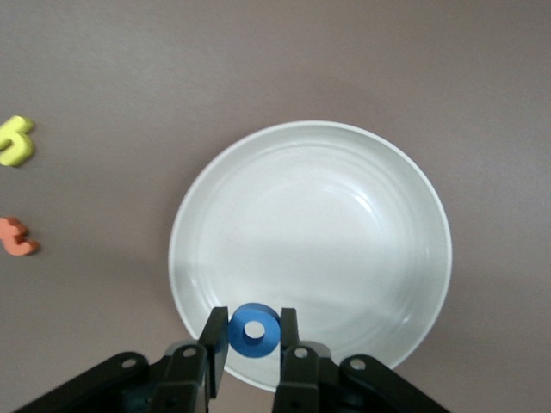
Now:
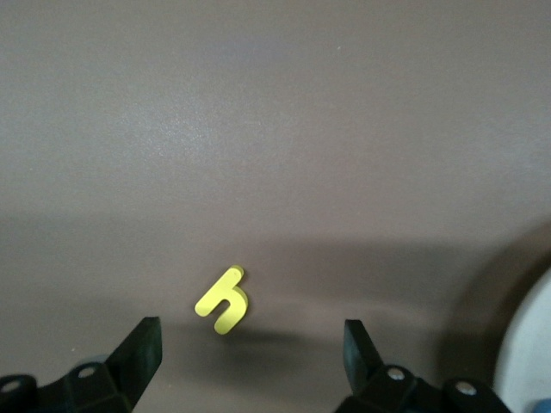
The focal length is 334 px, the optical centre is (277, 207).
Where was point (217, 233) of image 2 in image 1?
[15, 89]
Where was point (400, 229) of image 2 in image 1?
[154, 114]
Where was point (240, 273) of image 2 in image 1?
[25, 121]
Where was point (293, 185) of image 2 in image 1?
[79, 64]
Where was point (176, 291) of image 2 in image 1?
out of view
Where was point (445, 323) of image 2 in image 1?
[174, 189]
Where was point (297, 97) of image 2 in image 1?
out of view
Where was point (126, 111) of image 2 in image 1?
out of view
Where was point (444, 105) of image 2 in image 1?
[200, 28]
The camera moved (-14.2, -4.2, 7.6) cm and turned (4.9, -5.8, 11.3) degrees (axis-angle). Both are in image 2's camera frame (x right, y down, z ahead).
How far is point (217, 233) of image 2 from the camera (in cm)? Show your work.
Match in image 1: (15, 89)
Lens distortion: small
Without the rotation = (15, 89) rotated by (-4.9, 5.8, -11.3) degrees = (56, 172)
Parallax in x = 56 − 217 = -161 px
Pixels from centre = 56 − 277 = -221 px
Depth = (focal length × move right − pixels from centre × move ahead) / parallax = (334 × (-14.2) − (-221) × 7.6) / (-161) = (-4742.8 − (-1679.6)) / (-161) = -3063.2 / (-161) = 19.0 cm
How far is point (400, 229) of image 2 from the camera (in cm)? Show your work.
Match in image 1: (154, 114)
Lens distortion: small
Without the rotation = (154, 114) rotated by (-4.9, 5.8, -11.3) degrees = (181, 168)
Parallax in x = 181 − 400 = -219 px
Pixels from centre = 181 − 277 = -96 px
Depth = (focal length × move right − pixels from centre × move ahead) / parallax = (334 × (-14.2) − (-96) × 7.6) / (-219) = (-4742.8 − (-729.6)) / (-219) = -4013.2 / (-219) = 18.3 cm
